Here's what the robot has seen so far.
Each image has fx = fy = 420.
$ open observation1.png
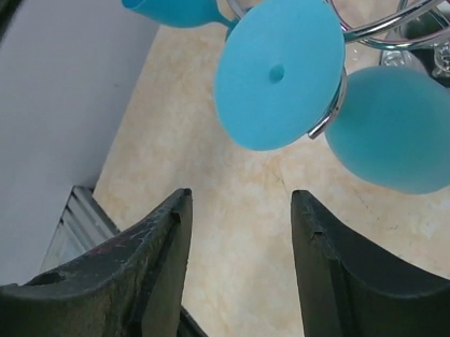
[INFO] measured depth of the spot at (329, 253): 0.089 m
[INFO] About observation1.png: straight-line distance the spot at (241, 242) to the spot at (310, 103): 0.354 m
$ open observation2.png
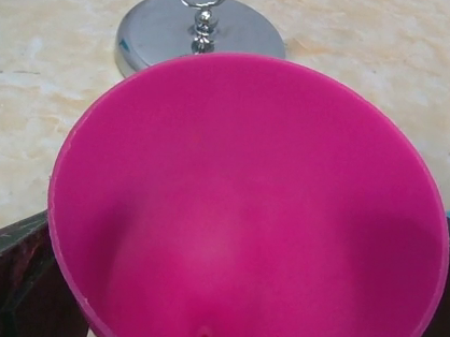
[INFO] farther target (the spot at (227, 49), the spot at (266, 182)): The spot at (227, 49)
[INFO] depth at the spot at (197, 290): 0.140 m
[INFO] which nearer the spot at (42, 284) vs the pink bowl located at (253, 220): The spot at (42, 284)
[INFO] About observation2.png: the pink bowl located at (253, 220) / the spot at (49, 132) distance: 0.205 m
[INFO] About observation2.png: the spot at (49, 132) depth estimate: 0.294 m
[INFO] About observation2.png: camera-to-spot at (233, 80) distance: 0.118 m
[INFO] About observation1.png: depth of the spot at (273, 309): 0.459 m
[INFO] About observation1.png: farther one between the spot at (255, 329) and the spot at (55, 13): The spot at (55, 13)
